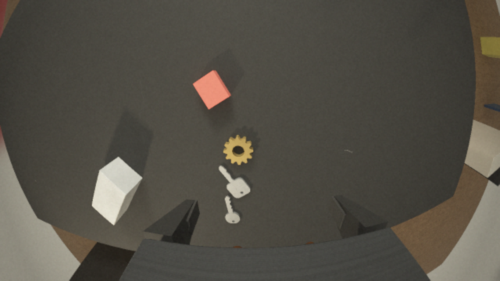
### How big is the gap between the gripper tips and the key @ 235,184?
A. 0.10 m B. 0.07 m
A.

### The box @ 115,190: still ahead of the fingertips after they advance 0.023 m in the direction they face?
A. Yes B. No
A.

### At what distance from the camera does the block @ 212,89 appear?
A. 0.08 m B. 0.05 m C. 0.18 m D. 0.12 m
C.

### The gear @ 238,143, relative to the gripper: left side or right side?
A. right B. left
B.

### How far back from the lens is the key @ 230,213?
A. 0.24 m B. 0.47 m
A.

